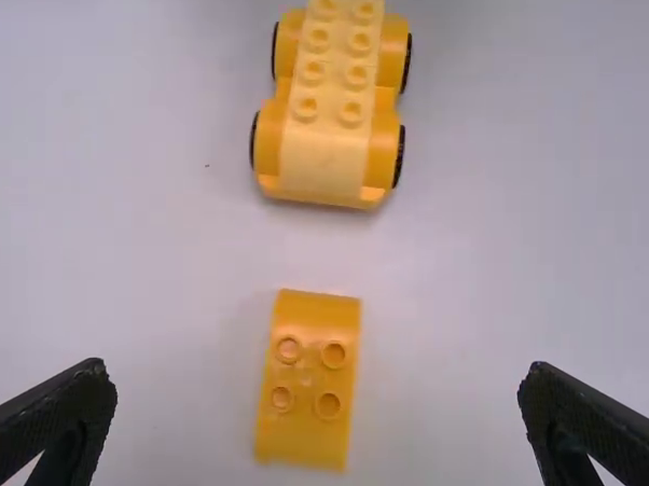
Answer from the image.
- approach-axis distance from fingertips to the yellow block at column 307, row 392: 0.033 m
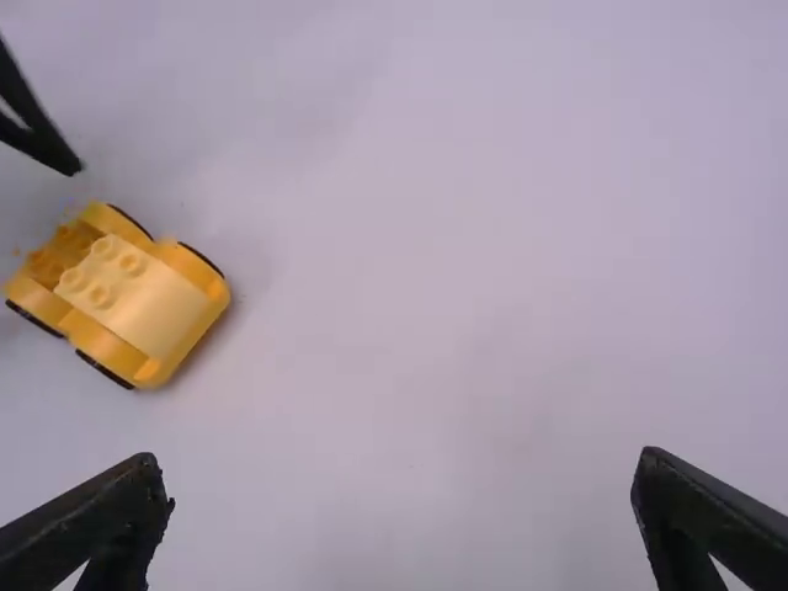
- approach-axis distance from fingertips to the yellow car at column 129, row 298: 0.091 m
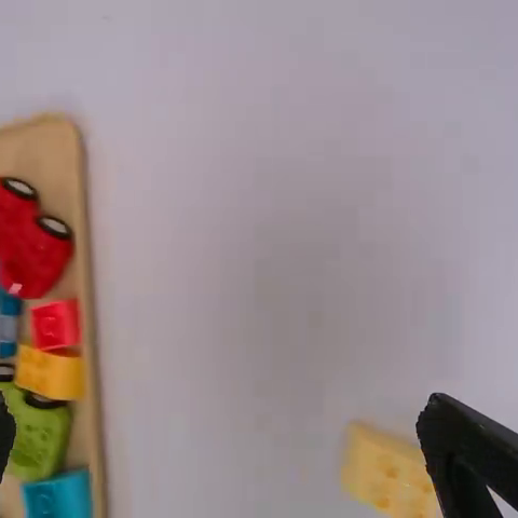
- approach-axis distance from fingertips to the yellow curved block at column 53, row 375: 0.162 m
